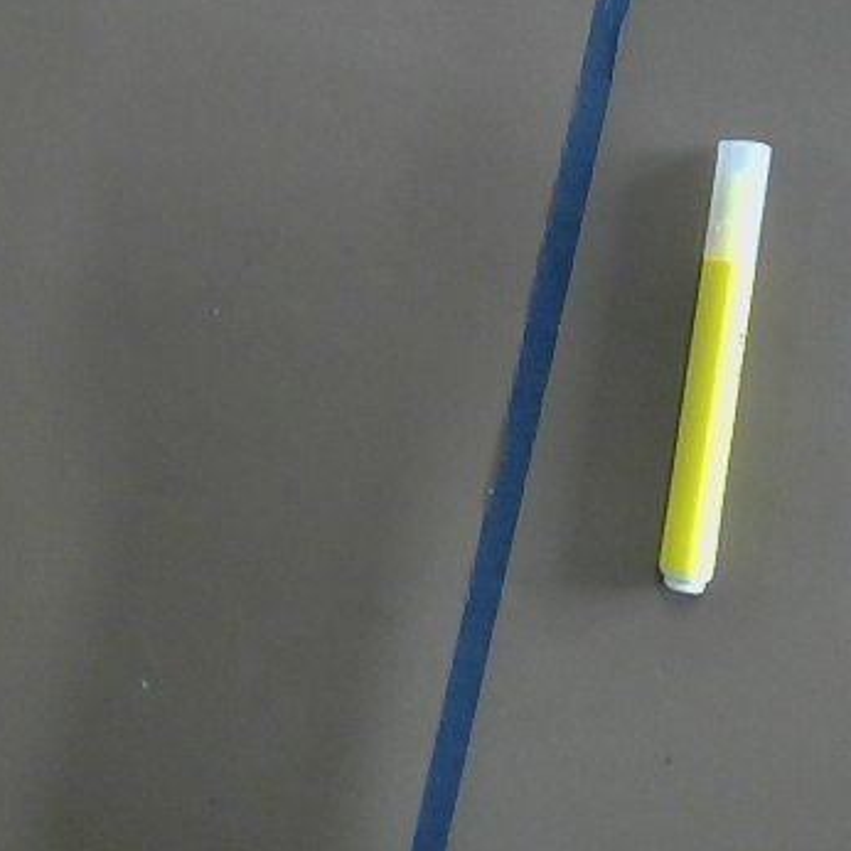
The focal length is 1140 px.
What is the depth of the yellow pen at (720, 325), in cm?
33.0
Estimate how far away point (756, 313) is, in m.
0.34
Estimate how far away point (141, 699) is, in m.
0.34
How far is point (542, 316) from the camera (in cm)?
34.3
